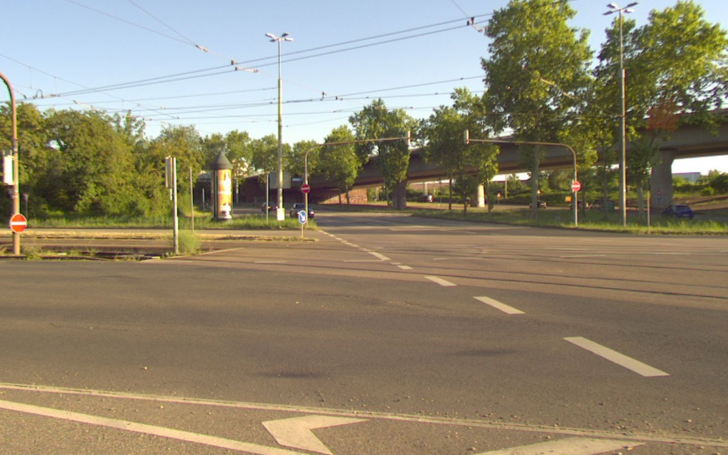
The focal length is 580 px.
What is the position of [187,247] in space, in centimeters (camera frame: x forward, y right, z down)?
(2052, -629, 71)

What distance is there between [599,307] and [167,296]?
6844 mm

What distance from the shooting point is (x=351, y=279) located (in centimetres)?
1234

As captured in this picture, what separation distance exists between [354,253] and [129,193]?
50102 mm

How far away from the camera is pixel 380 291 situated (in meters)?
10.3

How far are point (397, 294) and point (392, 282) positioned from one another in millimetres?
1851

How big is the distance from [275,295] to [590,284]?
6.00m

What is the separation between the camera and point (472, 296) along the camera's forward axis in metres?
9.55

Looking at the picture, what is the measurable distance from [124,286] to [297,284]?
3367 millimetres

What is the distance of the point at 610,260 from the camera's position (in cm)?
1647

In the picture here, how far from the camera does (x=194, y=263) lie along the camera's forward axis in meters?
16.4

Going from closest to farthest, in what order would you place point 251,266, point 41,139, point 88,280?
point 88,280 < point 251,266 < point 41,139

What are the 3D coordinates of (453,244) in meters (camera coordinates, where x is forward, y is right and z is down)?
(25.15, 3.77, 0.70)

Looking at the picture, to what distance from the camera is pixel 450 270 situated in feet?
45.9

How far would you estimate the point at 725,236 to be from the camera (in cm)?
3217

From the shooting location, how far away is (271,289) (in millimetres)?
10812

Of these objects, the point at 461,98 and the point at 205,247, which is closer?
the point at 205,247

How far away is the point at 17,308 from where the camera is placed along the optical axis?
8.83 meters

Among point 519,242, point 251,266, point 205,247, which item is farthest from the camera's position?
point 519,242

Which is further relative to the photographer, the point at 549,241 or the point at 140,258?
the point at 549,241

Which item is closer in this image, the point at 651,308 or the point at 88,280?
the point at 651,308

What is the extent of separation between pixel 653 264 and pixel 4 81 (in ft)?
63.0

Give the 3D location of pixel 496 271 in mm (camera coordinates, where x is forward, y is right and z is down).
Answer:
(13963, 3109, 993)
